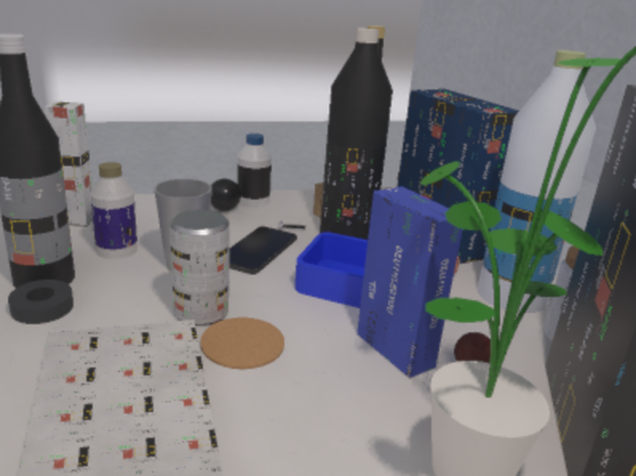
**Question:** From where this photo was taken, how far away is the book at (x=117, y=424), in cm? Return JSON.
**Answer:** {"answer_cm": 48.7}

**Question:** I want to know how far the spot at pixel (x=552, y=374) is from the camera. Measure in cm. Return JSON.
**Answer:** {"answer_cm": 60.8}

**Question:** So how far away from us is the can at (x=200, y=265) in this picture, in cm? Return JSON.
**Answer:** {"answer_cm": 62.5}

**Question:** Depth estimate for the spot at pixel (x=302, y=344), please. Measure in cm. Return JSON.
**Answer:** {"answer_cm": 64.5}

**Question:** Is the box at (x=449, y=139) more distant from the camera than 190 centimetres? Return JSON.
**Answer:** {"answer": false}

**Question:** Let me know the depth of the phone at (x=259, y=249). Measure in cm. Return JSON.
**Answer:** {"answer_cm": 83.5}

